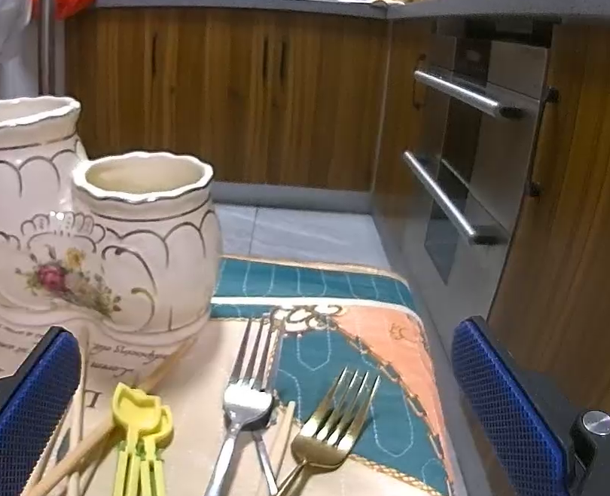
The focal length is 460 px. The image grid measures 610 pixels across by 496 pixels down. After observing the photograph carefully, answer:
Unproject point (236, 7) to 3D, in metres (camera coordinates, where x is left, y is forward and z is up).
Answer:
(0.224, 1.420, 0.814)

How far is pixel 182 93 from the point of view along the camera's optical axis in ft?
5.079

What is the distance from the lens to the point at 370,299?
325 millimetres

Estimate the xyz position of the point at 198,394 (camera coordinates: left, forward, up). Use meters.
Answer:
(0.055, 0.235, -0.079)

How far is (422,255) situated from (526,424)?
1059 mm

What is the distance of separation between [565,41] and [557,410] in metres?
0.582

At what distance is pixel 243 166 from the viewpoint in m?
1.686

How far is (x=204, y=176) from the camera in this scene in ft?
0.824

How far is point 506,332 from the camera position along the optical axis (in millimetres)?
652

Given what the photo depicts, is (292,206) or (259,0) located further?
(292,206)

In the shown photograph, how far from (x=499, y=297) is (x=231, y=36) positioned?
1.251 metres

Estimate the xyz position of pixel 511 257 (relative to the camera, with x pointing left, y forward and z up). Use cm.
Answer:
(-31.2, 65.4, -2.0)

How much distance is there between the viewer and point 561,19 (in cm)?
48.8

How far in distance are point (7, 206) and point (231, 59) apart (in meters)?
1.439

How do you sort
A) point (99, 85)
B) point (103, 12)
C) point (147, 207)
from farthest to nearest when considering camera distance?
point (99, 85) > point (103, 12) > point (147, 207)

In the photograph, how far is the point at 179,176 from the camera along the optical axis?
0.278 metres

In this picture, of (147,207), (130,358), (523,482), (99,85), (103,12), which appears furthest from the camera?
(99,85)

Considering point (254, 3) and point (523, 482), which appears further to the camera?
point (254, 3)

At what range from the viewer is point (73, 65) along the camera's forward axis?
1478 mm

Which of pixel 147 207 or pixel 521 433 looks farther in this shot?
pixel 147 207

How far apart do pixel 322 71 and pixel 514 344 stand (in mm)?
1210

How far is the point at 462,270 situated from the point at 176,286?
0.712m

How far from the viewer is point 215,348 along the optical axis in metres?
0.270
